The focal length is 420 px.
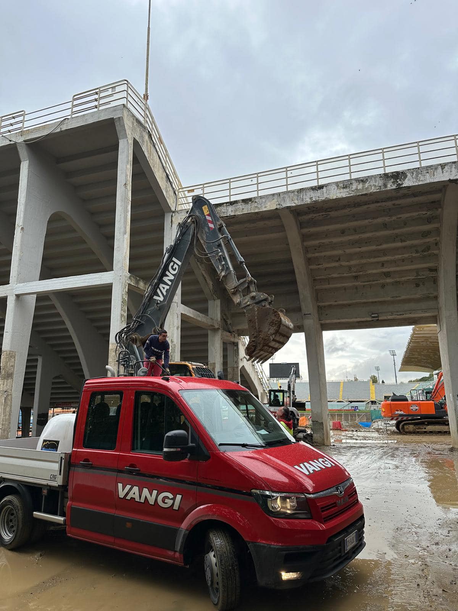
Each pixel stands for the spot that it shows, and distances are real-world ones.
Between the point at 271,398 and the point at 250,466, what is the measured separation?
17.2 meters

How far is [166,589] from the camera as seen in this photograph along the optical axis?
13.0 feet

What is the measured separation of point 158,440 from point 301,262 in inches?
497

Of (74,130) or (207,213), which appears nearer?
(207,213)

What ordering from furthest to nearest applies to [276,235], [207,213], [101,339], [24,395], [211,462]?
1. [24,395]
2. [101,339]
3. [276,235]
4. [207,213]
5. [211,462]

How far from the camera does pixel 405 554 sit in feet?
15.7

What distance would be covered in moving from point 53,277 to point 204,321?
8170 millimetres

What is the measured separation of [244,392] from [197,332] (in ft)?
51.9

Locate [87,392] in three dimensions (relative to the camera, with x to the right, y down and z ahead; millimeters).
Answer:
(-1669, 1025, 5000)

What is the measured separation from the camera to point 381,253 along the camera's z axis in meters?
16.0

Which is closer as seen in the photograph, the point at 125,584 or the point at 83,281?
the point at 125,584

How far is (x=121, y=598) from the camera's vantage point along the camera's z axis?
379 centimetres

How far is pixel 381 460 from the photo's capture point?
40.8ft

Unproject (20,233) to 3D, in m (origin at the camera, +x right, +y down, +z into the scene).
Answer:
(-6.79, -2.34, 13.78)

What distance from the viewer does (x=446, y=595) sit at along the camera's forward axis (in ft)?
12.3

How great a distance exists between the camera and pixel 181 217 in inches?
615

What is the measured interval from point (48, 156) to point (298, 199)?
29.6 feet

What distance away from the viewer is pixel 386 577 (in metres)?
4.13

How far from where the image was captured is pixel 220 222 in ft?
36.3

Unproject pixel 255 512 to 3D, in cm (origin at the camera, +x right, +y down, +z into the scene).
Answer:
(21, 166, 340)

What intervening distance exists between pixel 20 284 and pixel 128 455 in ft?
36.9

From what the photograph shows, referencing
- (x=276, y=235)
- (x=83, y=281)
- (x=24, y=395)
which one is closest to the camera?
(x=83, y=281)
